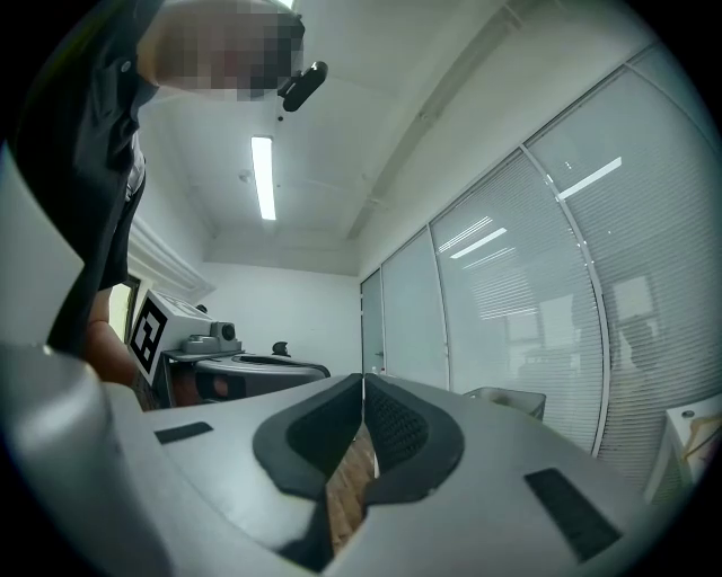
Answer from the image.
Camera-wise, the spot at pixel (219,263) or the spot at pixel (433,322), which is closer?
the spot at pixel (433,322)

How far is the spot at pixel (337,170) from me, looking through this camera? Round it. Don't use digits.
two hundred twenty centimetres

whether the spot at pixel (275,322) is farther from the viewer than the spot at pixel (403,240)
yes

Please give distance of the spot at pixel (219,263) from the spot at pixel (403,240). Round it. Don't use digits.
three hundred twenty-three centimetres

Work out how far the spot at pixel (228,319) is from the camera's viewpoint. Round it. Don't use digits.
two hundred forty-seven centimetres

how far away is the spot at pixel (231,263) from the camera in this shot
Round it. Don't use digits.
two hundred seventy-one centimetres

